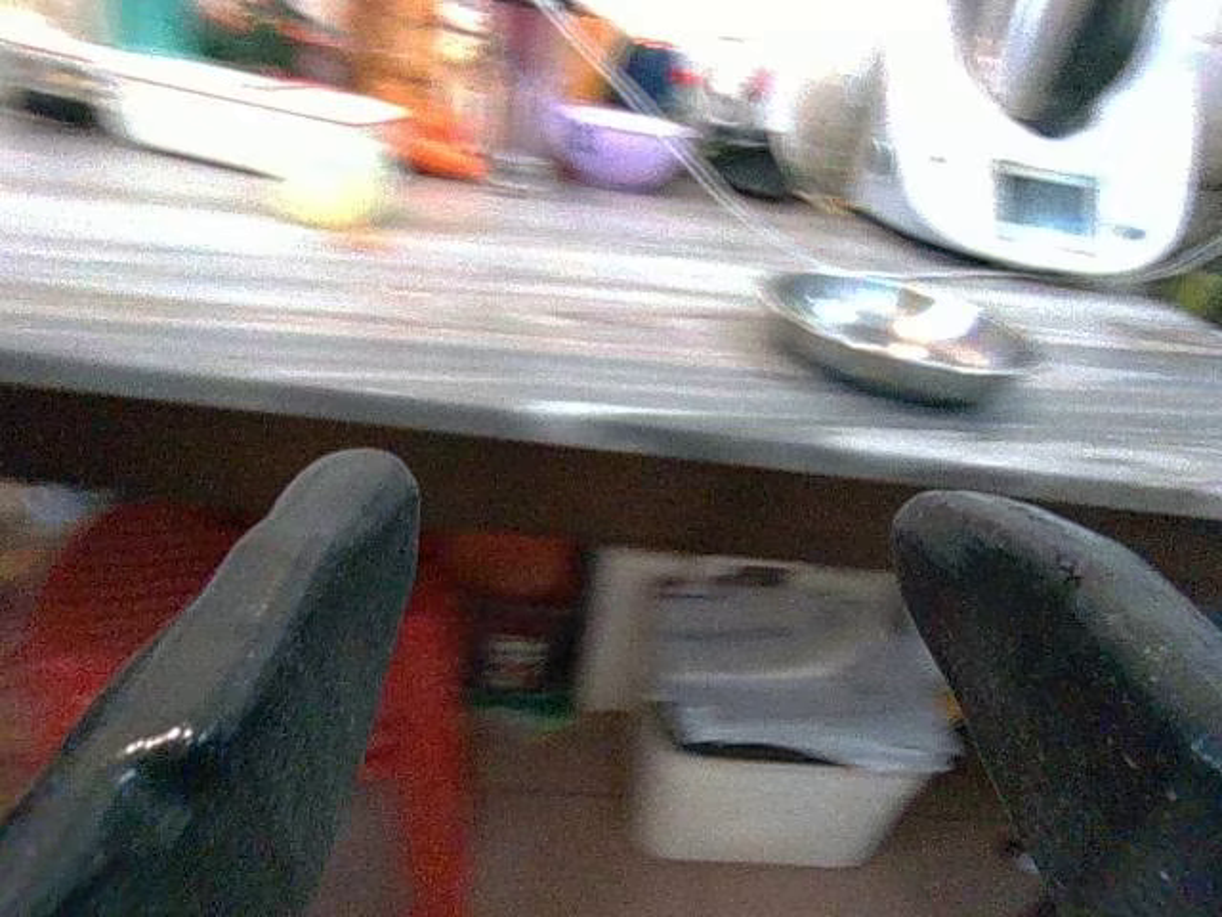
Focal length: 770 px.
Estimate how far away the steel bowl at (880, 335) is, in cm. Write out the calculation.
Actual size ~ 14.3 cm
Edge pixels: (774, 313), (1030, 368)
Apparent size = sqrt((1030 - 774)**2 + (368 - 313)**2) = 262 px
Depth = focal length * actual size / apparent size = 770 * 14.3 / 262 = 42.0 cm
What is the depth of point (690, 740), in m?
0.82
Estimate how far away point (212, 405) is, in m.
0.33
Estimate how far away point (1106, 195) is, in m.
0.75
